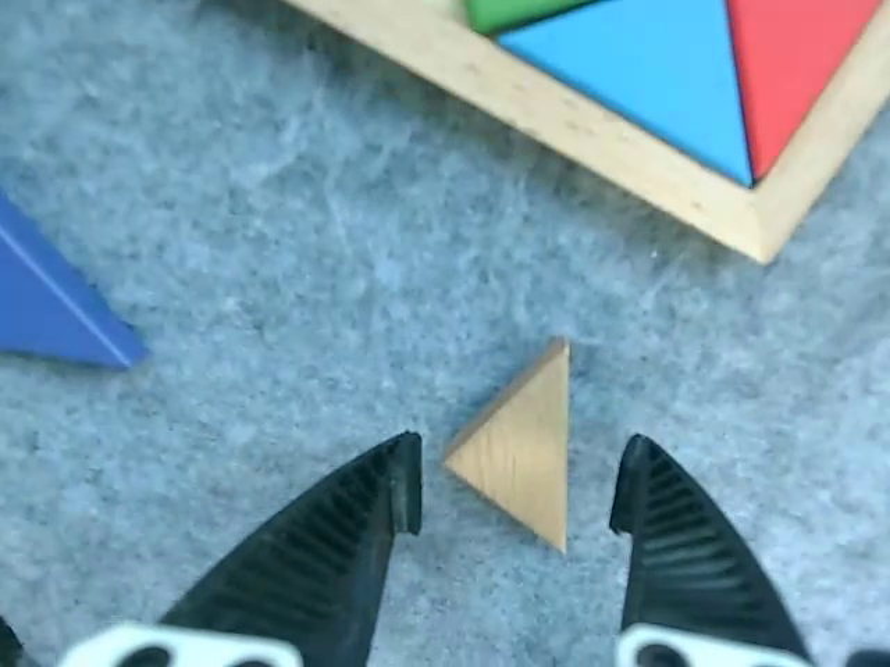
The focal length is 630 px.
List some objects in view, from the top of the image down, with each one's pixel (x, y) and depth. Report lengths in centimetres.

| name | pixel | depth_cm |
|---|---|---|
| red block | [787, 52] | 9.5 |
| light blue triangle block | [668, 67] | 9.7 |
| wooden puzzle tray | [509, 78] | 9.9 |
| dark blue block | [47, 307] | 11.5 |
| wooden triangle block | [494, 482] | 11.4 |

